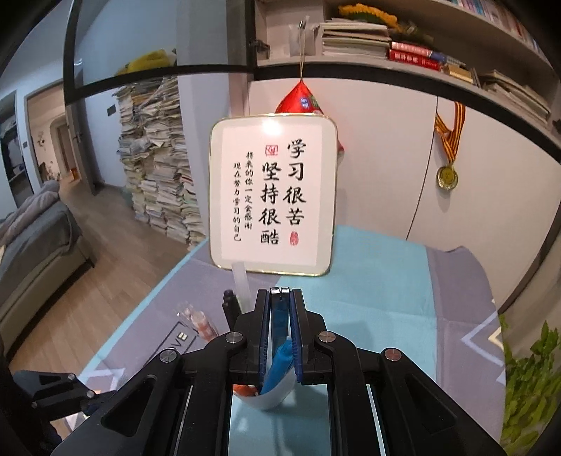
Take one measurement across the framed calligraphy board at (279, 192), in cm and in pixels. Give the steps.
Actual span ≈ 19.1 cm
Edges: (209, 190), (335, 195)
Apparent span = √((335 - 209)² + (195 - 190)²) = 126 px
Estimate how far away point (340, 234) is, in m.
0.413
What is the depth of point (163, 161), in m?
0.952
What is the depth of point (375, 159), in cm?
49.9
